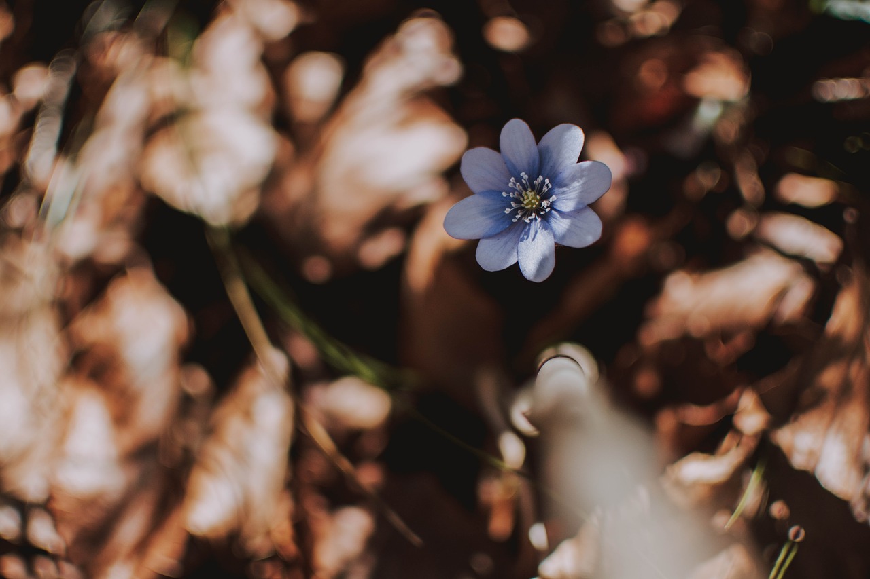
Distance of the flower petal at (478, 216) from the lens? Close to 4.4 in.
Distance of the blurred dry leaf at (373, 153) from the lens? Close to 5.2 in.
Distance of the stamen cluster from the lens? Close to 4.8 in.
Distance of the spot at pixel (153, 399) from the lens? Close to 5.2 in.
Distance of the spot at pixel (342, 331) from the lens? Close to 5.4 in.
Distance of the spot at pixel (218, 302) from the lens? Close to 5.6 in.
